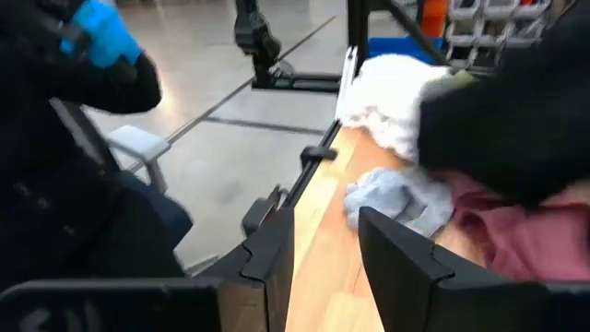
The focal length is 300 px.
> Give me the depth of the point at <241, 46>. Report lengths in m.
I'd say 0.703 m.
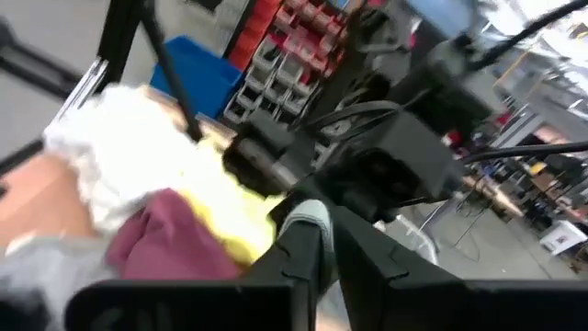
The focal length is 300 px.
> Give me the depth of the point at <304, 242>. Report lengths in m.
I'd say 0.075 m.
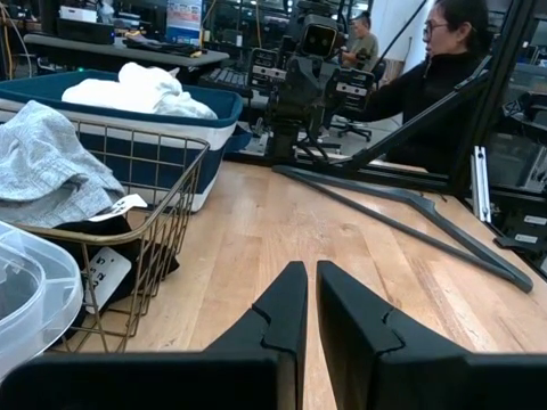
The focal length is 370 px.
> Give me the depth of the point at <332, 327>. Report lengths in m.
I'd say 0.087 m.
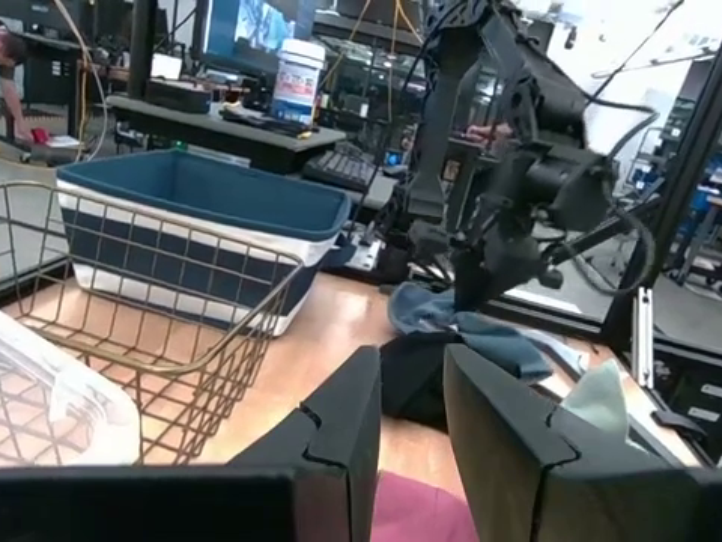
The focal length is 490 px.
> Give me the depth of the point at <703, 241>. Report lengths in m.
I'd say 5.141 m.
